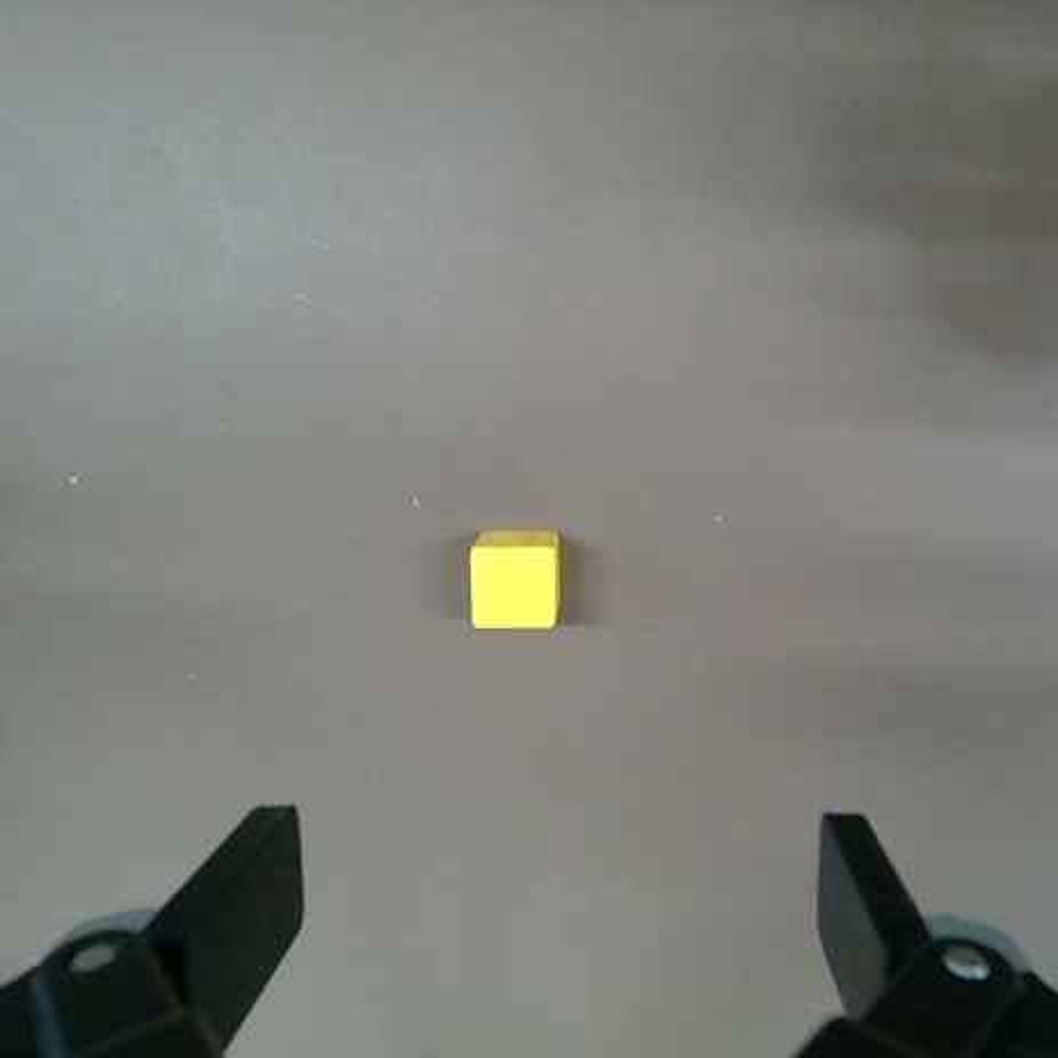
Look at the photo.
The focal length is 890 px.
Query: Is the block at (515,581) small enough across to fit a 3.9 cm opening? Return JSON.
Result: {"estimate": false}
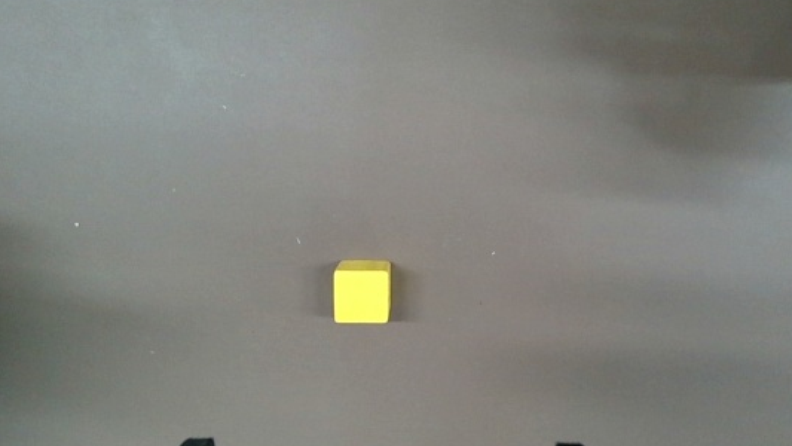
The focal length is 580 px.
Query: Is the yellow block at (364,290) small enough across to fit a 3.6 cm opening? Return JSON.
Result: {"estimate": false}
